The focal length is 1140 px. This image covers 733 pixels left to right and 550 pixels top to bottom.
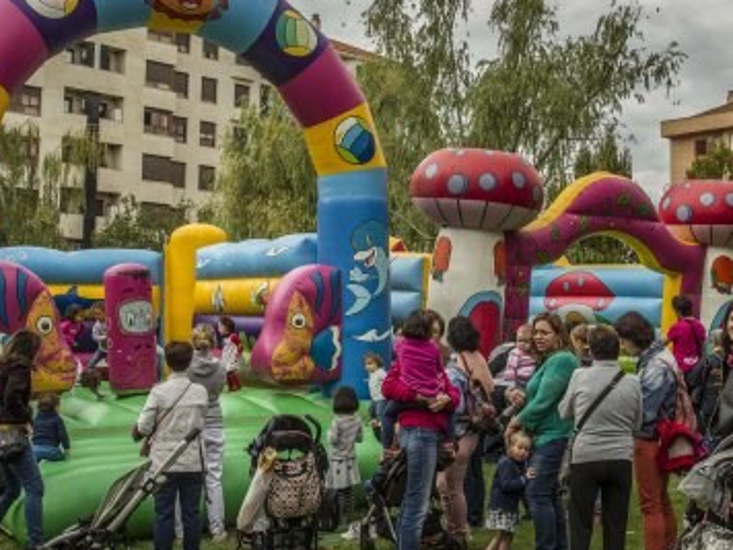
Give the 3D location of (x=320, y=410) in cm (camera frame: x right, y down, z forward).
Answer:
(-45, 134, 1137)

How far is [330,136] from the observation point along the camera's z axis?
12.0 meters

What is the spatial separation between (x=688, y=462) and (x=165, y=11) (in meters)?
6.87

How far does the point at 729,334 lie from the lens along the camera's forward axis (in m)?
5.66

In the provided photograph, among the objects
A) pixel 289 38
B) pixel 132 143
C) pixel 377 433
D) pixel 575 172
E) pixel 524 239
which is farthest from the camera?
pixel 132 143

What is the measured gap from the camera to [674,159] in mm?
64700

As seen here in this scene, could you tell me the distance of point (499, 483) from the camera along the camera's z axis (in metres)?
7.07

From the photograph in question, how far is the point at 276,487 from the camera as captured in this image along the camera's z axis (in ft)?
22.8

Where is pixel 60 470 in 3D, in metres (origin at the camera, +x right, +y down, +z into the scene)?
(-2.08, 1.34, 8.01)

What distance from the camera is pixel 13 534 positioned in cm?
782

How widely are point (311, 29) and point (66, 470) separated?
5.66 m

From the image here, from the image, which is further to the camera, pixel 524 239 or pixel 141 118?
pixel 141 118

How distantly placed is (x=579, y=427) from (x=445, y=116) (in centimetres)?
2088

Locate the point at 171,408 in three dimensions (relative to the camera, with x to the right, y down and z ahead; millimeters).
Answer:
(-1160, 800, 6952)

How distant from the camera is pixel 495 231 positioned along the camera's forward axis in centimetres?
1417

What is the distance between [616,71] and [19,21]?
60.3 feet

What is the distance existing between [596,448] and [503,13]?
21364 millimetres

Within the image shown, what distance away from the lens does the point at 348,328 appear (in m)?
12.0

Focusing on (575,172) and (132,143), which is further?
(132,143)

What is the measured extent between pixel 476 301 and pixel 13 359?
7.61m

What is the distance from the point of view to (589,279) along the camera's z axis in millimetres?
20739

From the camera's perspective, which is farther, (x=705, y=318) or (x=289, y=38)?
(x=705, y=318)

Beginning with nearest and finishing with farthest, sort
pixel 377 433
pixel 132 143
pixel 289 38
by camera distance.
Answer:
pixel 377 433 < pixel 289 38 < pixel 132 143
